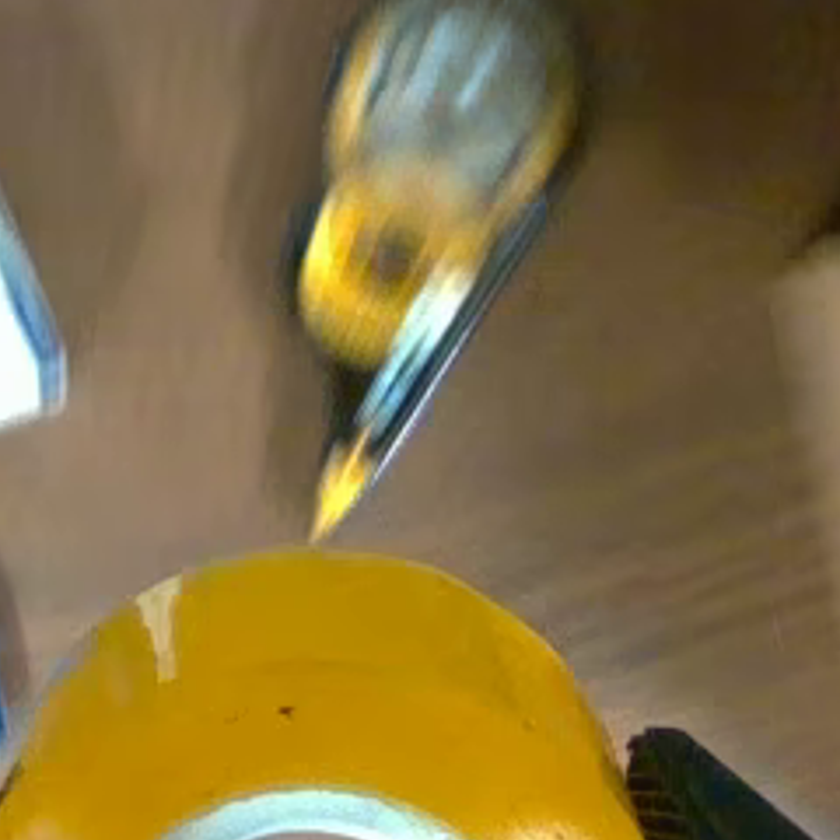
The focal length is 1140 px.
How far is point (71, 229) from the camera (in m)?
0.21
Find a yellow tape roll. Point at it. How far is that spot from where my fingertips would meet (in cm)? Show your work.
Where the fingertips would meet: at (311, 790), depth ≈ 9.5 cm
Yellow tape roll: at (309, 694), depth ≈ 7.6 cm
Ahead = object depth − fingertip depth = 7.6 − 9.5 = -1.9 cm
Right of the fingertips ≈ 0.0 cm
Down from the fingertips ≈ -1.3 cm
Straight-line distance = √(ahead² + right² + down²) = √((-1.9)² + 0.0² + (-1.3)²) = 2.3 cm
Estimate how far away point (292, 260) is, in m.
0.21
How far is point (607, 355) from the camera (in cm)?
21.1
